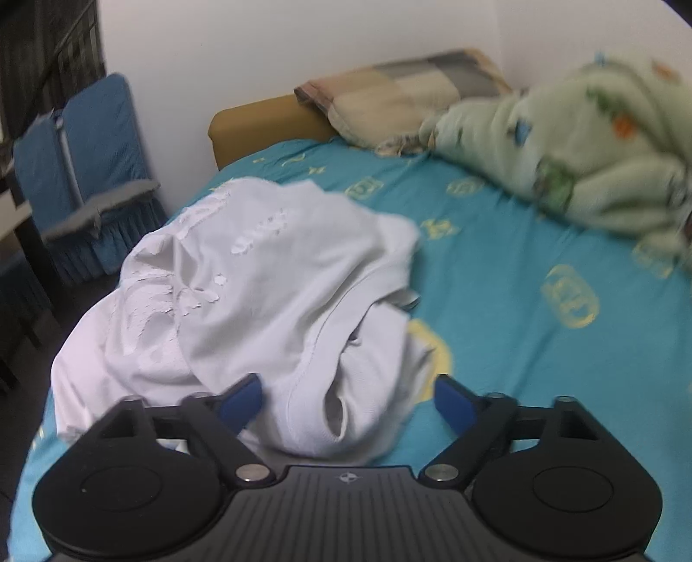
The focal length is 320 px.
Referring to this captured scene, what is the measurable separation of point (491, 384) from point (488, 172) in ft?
1.311

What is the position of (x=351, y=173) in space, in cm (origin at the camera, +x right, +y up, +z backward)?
(0.5, 25.7, -61.0)

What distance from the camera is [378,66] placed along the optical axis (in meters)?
0.797

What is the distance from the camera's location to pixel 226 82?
87.9 cm

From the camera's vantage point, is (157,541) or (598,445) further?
(598,445)

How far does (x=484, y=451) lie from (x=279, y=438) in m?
0.108

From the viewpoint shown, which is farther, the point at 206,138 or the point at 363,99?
the point at 206,138

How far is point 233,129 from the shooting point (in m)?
0.884

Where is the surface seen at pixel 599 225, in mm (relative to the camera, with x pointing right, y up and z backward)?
(333, 102, -324)

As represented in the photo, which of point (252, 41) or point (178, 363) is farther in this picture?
point (252, 41)

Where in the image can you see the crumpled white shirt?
(259, 294)

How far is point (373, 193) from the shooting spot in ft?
1.682

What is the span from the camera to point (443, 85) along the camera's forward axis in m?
0.763

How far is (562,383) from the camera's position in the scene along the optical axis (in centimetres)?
21.0

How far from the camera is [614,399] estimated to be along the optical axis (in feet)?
0.608

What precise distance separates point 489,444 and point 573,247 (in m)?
0.392

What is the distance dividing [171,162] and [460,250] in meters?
1.167

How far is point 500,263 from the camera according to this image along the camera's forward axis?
0.339 m
